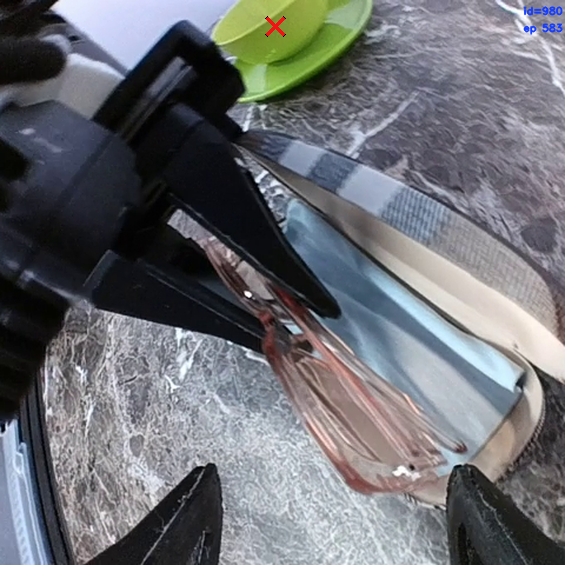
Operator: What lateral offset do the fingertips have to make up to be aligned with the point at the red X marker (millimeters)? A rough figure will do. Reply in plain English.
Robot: Probably 45mm to the left.
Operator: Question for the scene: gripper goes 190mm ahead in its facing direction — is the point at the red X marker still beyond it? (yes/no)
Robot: Yes.
